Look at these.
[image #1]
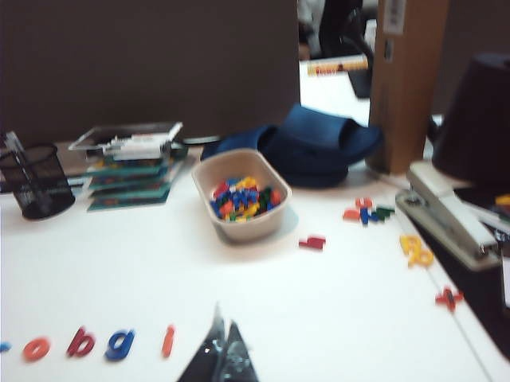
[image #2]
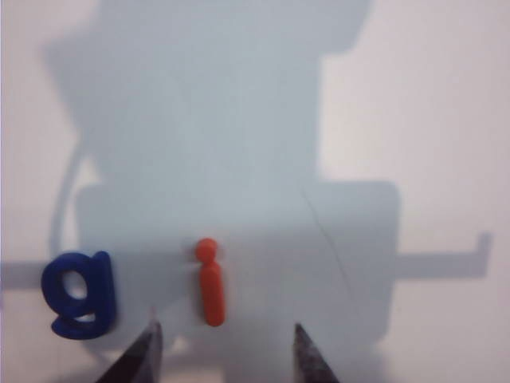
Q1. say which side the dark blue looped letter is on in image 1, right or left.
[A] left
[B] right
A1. [A]

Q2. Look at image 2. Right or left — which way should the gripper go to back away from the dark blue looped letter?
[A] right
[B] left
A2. [A]

